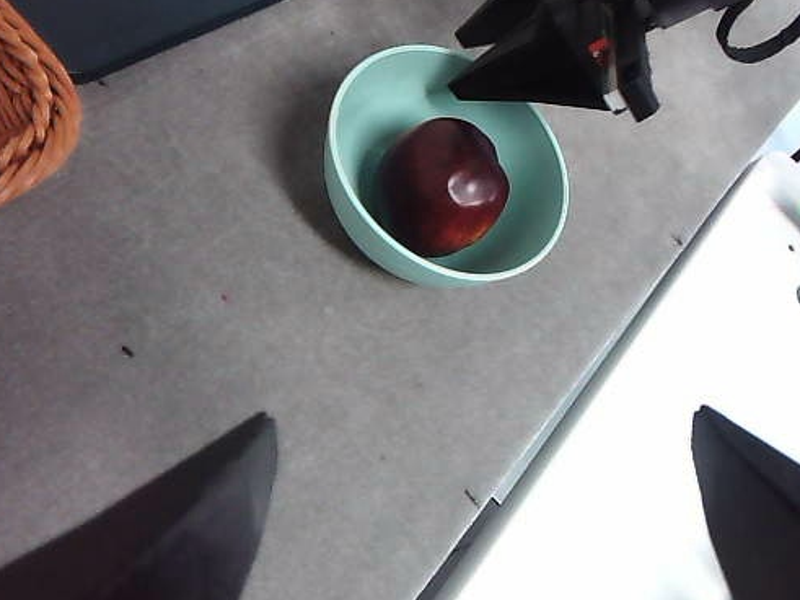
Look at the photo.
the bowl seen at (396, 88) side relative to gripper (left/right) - left
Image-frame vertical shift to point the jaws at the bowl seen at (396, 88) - up
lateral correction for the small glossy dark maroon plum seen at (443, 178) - left by 2.0 cm
